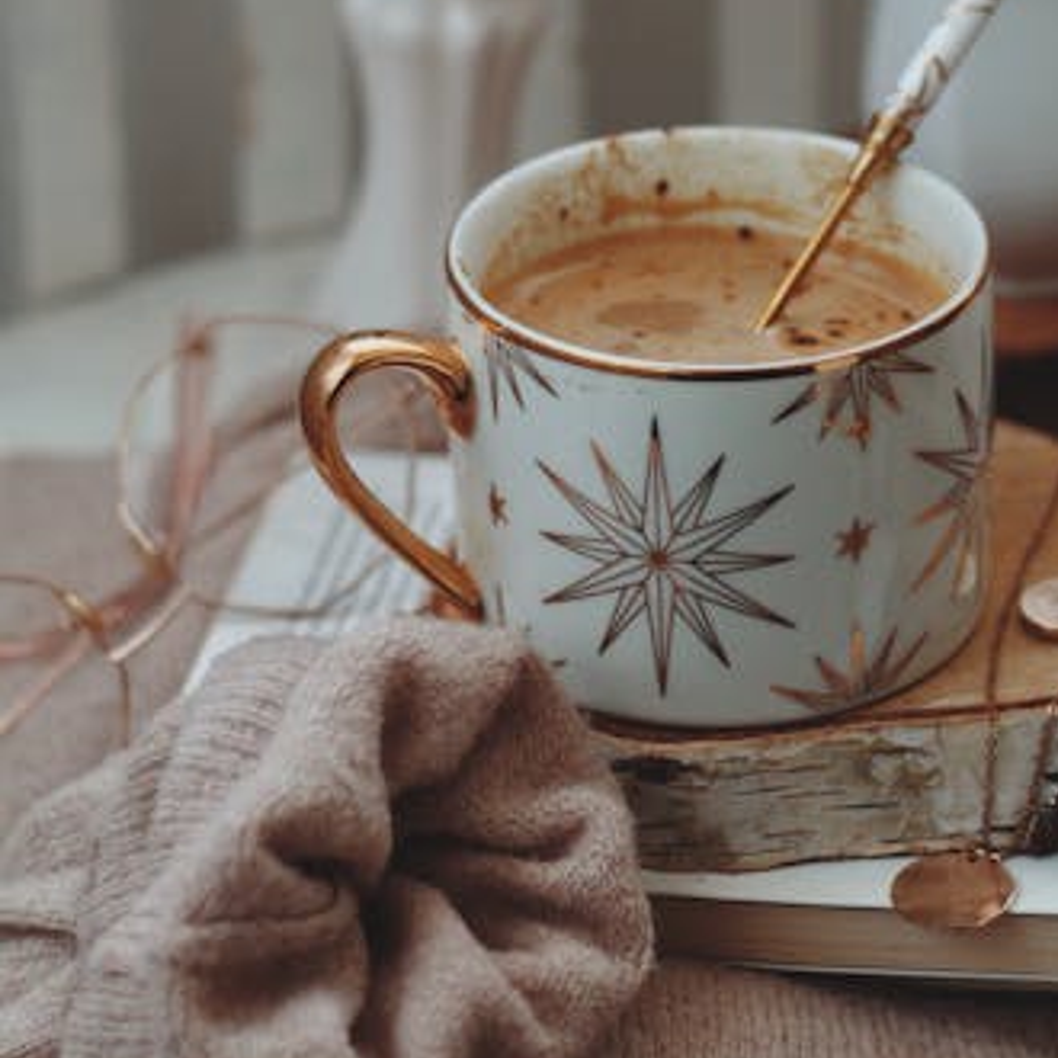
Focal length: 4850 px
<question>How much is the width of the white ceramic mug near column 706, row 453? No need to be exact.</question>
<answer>0.12 metres</answer>
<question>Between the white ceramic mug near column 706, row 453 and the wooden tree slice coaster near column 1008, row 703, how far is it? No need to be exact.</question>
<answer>0.07 metres</answer>
